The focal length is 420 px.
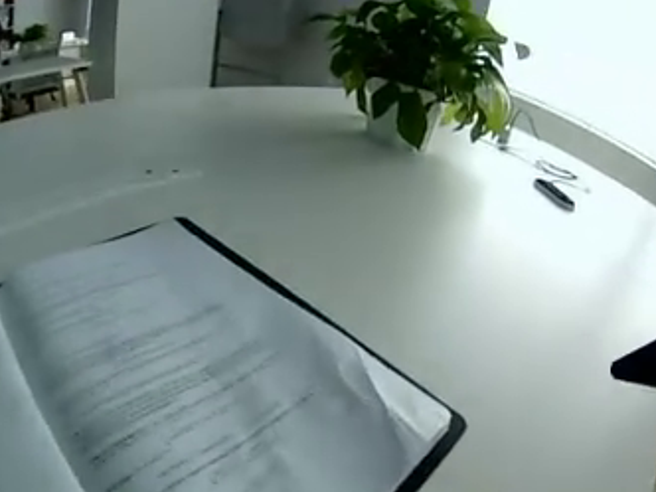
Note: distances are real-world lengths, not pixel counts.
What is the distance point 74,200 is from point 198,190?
14.6 centimetres

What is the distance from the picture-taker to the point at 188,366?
0.739 feet

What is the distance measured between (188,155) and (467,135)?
834mm

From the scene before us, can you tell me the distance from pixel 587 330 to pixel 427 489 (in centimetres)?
28.1

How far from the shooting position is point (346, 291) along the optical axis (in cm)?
33.7

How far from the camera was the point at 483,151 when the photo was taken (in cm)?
97.3

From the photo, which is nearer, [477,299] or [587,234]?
[477,299]

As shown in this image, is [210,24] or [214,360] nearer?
[214,360]

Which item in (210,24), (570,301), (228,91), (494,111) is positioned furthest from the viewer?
(210,24)

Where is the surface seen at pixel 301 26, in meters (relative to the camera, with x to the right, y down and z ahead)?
(-0.166, -1.651, 2.795)

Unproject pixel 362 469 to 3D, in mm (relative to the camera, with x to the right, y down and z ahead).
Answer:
(19, 111, 187)

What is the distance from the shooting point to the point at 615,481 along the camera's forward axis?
0.206m

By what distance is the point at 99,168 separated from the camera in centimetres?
49.4

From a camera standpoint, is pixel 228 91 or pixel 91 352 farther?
pixel 228 91

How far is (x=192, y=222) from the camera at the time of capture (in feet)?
1.286

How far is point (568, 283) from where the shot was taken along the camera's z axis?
1.465 feet

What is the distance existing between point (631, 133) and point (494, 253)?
1.978m

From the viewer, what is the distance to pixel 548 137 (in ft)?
6.479

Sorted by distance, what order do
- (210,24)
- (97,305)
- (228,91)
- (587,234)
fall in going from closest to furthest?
(97,305) → (587,234) → (228,91) → (210,24)

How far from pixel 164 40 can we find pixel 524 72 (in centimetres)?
223.3

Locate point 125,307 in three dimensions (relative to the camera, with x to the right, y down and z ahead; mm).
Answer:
(-138, 38, 259)

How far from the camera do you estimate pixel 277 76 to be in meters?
3.078

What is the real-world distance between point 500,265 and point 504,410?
218 mm
